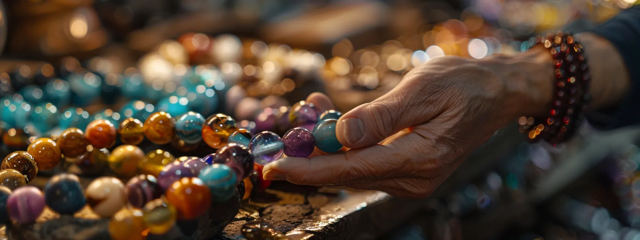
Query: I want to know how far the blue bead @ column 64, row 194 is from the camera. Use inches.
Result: Roughly 12.2 inches
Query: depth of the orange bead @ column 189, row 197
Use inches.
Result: Roughly 12.4 inches
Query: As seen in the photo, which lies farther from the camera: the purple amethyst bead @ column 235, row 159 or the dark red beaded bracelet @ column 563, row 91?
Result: The dark red beaded bracelet
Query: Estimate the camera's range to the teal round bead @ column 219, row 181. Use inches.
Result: Roughly 12.9 inches
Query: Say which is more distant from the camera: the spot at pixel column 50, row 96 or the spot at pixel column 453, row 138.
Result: The spot at pixel column 50, row 96
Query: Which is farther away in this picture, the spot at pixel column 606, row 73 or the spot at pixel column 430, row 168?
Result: The spot at pixel column 606, row 73
